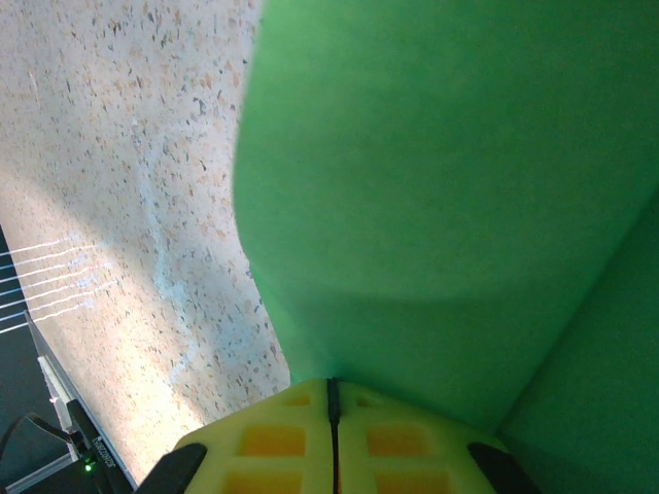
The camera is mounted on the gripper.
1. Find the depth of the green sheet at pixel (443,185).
It's roughly 0.059 meters from the lens.
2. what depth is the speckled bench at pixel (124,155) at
Roughly 0.146 meters from the viewpoint.
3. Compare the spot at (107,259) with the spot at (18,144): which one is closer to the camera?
Pretty sure it's the spot at (107,259).
